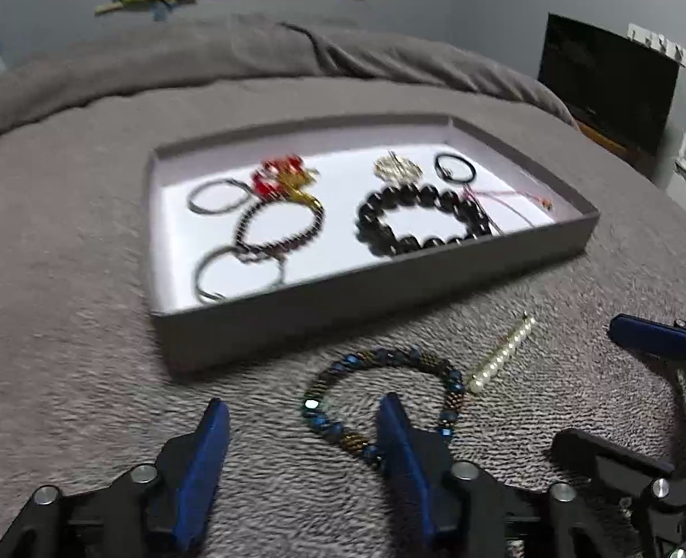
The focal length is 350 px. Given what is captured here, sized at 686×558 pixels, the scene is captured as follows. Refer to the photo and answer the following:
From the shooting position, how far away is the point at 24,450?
8.4 centimetres

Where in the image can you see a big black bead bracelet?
[420, 218]

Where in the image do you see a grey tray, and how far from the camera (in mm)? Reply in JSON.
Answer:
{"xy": [361, 297], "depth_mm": 141}

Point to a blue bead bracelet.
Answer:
(383,397)

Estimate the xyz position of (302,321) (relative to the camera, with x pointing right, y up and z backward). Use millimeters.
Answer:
(-16, -17, -135)

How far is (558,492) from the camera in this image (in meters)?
0.06

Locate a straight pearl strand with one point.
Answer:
[502, 352]

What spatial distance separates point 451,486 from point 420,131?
0.33 meters

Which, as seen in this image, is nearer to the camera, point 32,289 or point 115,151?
point 32,289

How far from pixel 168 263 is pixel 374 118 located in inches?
8.91

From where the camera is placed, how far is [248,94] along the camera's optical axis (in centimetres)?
48.0

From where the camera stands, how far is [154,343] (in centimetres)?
13.8

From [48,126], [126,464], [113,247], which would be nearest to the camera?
[126,464]

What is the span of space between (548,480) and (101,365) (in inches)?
7.56

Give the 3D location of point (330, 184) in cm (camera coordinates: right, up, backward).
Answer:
(-0.8, 7.0, -25.7)

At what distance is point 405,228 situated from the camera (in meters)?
0.22

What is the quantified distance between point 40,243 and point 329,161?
23.9 cm

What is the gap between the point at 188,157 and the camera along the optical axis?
0.24 metres

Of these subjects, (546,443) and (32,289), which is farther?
(32,289)

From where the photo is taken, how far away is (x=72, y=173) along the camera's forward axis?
0.869 ft

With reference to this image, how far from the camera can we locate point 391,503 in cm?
9.5

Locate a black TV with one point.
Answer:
(609, 81)
